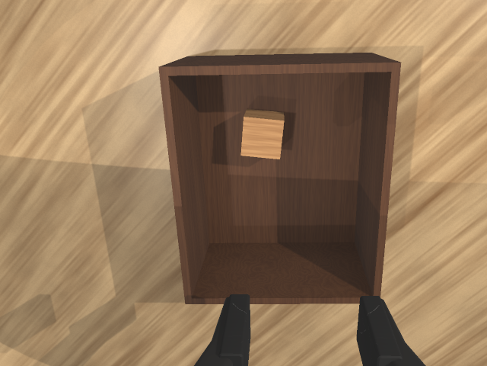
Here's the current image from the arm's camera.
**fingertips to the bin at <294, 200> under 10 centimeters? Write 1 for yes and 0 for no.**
0

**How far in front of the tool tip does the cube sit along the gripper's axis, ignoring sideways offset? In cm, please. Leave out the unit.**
12.5

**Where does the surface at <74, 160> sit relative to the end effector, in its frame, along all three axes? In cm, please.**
15.8 left, 1.2 up, 15.3 forward

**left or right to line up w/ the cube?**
left

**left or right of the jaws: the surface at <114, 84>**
left

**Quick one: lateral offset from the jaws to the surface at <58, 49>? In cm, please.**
15.5 left

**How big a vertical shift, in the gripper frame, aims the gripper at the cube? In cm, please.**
4.0 up

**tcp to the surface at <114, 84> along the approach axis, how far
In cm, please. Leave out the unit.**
15.3

